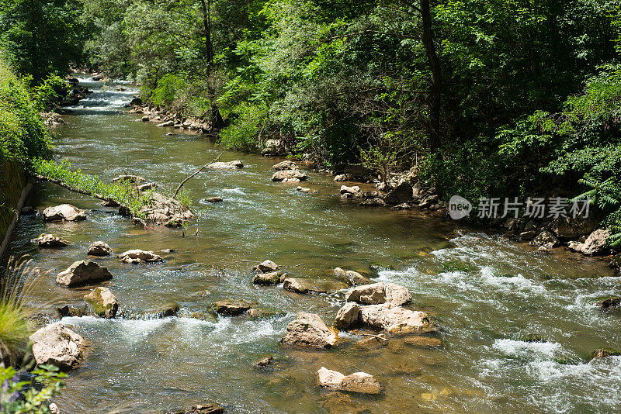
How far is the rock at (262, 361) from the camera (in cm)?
729.3
